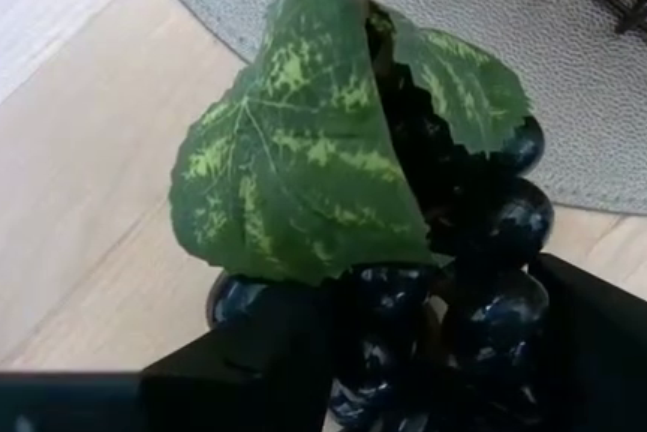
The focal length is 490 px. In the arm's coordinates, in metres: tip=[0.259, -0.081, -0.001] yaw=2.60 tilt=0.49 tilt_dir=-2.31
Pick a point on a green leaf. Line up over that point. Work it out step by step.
Green leaf: pixel (300, 147)
Going straight down, the gripper lands at: (430, 280)
Gap right in the picture ≈ -0.026 m
Gap up in the picture ≈ 0.022 m
Picture right, in the arm's axes = (cos(yaw), sin(yaw)) = (cos(2.60), sin(2.60)) = (-0.857, 0.516)
Picture up, in the arm's axes = (-sin(yaw), cos(yaw)) = (-0.516, -0.857)
Move = gap right * picture right + gap up * picture up = -0.026 * (-0.857, 0.516) + 0.022 * (-0.516, -0.857) = (0.011, -0.032) m
New position = tip + move = (0.259, -0.081) + (0.011, -0.032) = (0.270, -0.113) m
Distance to move = sqrt(0.011^2 + (-0.032)^2) = 0.034 m
Lined up before the move (within 0.02 m)? 0.034 >= 0.02, so no
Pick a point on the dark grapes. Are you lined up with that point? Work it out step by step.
Dark grapes: pixel (480, 221)
Going straight down, the gripper lands at: (430, 280)
Gap right in the picture ≈ 0.004 m
Gap up in the picture ≈ 0.011 m
Picture right, in the arm's axes = (cos(yaw), sin(yaw)) = (cos(2.60), sin(2.60)) = (-0.857, 0.516)
Picture up, in the arm's axes = (-sin(yaw), cos(yaw)) = (-0.516, -0.857)
Move = gap right * picture right + gap up * picture up = 0.004 * (-0.857, 0.516) + 0.011 * (-0.516, -0.857) = (-0.009, -0.007) m
New position = tip + move = (0.259, -0.081) + (-0.009, -0.007) = (0.250, -0.088) m
Distance to move = sqrt((-0.009)^2 + (-0.007)^2) = 0.011 m
Lined up (within 0.02 m)? 0.011 < 0.02, so yes
